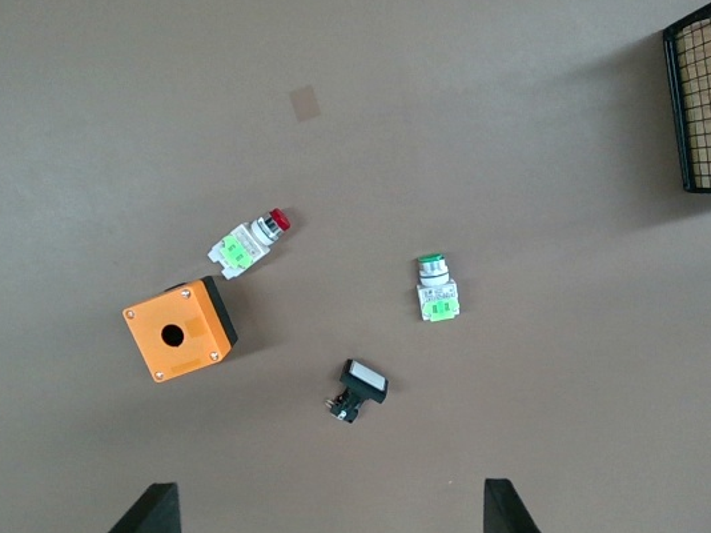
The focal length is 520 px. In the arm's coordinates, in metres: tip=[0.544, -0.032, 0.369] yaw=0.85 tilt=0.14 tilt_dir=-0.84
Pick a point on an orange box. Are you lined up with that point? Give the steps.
Orange box: pixel (181, 328)
Spot straight below the gripper: (363, 275)
Offset right in the picture ≈ -0.167 m
Offset up in the picture ≈ -0.032 m
Picture right, in the arm's axes = (cos(yaw), sin(yaw)) = (cos(0.85), sin(0.85)) = (0.660, 0.751)
Picture up, in the arm's axes = (-sin(yaw), cos(yaw)) = (-0.751, 0.660)
Move = offset right · picture right + offset up · picture up = -0.167 · (0.660, 0.751) + (-0.032) · (-0.751, 0.660) = (-0.086, -0.147) m
New position = tip + move = (0.544, -0.032) + (-0.086, -0.147) = (0.458, -0.179) m
Length of the move = √((-0.086)² + (-0.147)²) = 0.170 m
Lined up (within 0.02 m)? 0.170 ≥ 0.02, so no
